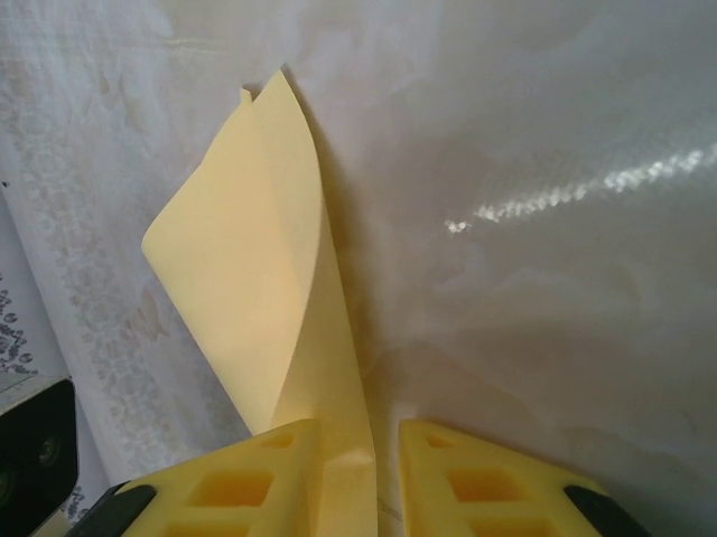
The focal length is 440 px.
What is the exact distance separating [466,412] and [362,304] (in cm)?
3.1

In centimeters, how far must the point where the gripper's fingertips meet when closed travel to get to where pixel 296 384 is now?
2.8

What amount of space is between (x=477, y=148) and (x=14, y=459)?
135mm

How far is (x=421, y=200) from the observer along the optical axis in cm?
7.8

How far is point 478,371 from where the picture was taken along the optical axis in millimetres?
79

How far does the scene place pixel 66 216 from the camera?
12.34 inches

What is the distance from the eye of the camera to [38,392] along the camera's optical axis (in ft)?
0.406

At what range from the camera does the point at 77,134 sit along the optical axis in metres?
0.230

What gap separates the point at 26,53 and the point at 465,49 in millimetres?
313

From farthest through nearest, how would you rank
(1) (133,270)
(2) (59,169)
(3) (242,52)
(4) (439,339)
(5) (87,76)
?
(2) (59,169) > (1) (133,270) > (5) (87,76) > (3) (242,52) > (4) (439,339)

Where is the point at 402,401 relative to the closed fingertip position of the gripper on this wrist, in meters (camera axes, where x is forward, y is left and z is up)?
(0.003, -0.009, 0.007)

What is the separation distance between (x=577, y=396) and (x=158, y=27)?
147 mm

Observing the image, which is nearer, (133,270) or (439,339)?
(439,339)

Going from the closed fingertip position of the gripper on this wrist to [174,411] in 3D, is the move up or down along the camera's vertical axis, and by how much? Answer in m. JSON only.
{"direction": "down", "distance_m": 0.041}

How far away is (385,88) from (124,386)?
0.332 m

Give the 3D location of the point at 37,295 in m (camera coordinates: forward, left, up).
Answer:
(0.600, 0.443, -0.031)

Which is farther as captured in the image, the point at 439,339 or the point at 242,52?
the point at 242,52

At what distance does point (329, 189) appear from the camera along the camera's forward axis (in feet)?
0.311

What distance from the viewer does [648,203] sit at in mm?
53

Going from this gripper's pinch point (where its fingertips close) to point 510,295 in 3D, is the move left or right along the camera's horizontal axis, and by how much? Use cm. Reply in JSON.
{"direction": "right", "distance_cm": 2.3}

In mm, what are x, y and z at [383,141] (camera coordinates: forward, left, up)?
(80, -5, 24)

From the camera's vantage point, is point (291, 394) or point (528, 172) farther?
point (291, 394)

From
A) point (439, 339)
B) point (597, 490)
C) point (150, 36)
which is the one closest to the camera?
point (597, 490)

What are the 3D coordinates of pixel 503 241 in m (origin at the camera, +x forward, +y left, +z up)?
(0.068, -0.022, 0.005)

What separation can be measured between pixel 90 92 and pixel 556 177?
0.699 ft

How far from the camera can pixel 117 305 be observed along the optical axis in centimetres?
27.4

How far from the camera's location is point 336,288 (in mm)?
99
